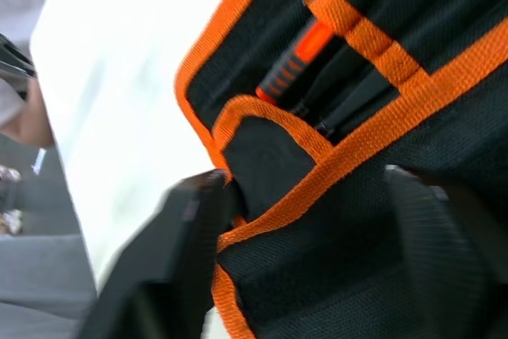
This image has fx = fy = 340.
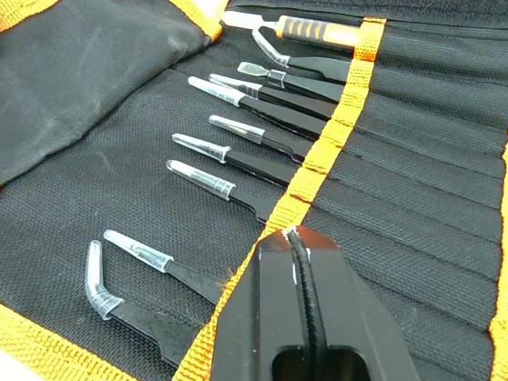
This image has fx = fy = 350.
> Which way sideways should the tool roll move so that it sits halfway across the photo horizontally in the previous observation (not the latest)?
left
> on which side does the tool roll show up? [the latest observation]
left
